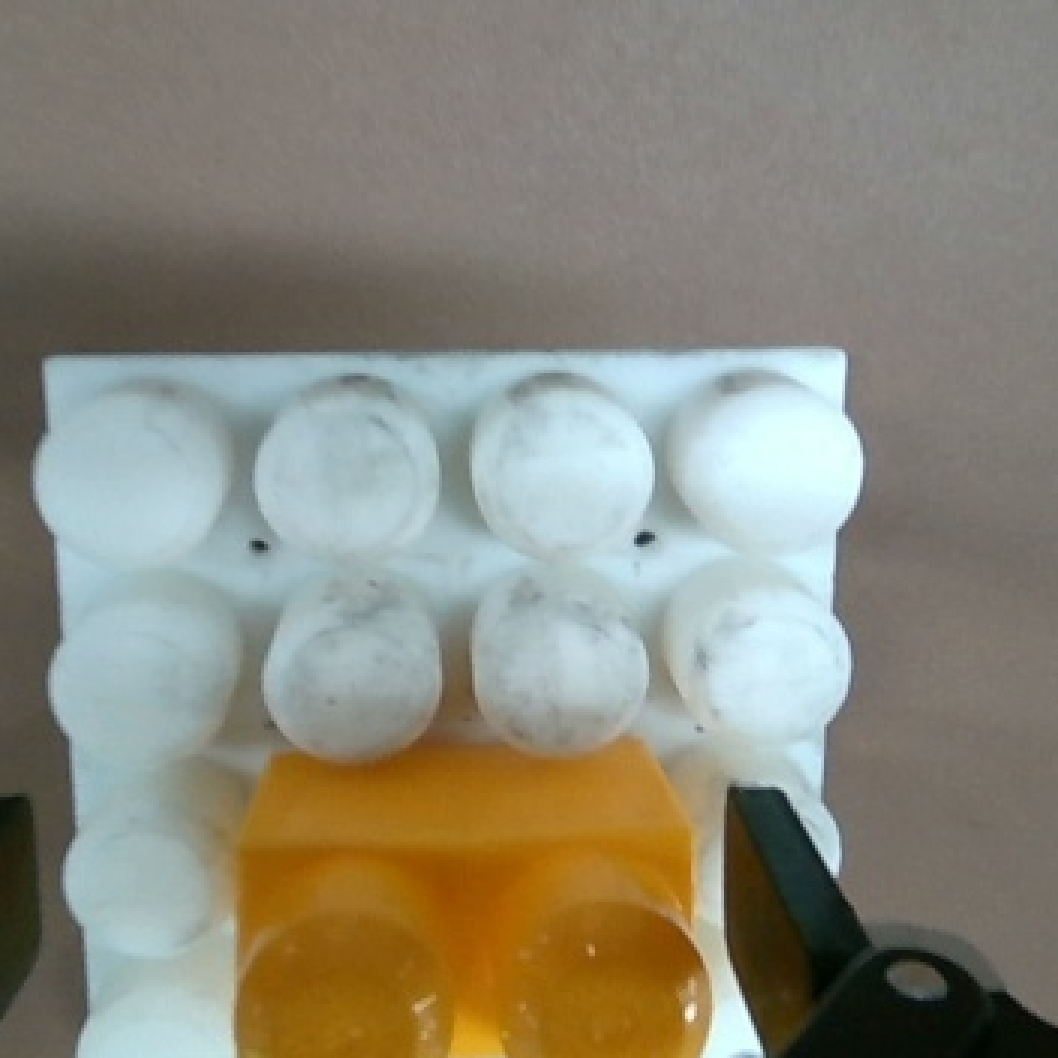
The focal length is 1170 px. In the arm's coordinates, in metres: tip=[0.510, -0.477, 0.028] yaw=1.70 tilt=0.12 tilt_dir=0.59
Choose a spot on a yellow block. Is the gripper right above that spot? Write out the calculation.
Yellow block: at (467, 903)
Where the gripper would land: (387, 814)
Error right in the picture ≈ 0.011 m
Error up in the picture ≈ -0.004 m
Picture right, in the arm's axes = (cos(yaw), sin(yaw)) = (cos(1.70), sin(1.70)) = (-0.129, 0.992)
Picture up, in the arm's axes = (-sin(yaw), cos(yaw)) = (-0.992, -0.129)
Move = error right × picture right + error up × picture up = 0.011 × (-0.129, 0.992) + (-0.004) × (-0.992, -0.129) = (0.003, 0.011) m
New position = tip + move = (0.510, -0.477) + (0.003, 0.011) = (0.513, -0.466) m
Distance to move = √(0.003² + 0.011²) = 0.011 m
Lined up (within 0.02 m)? 0.011 < 0.02, so yes
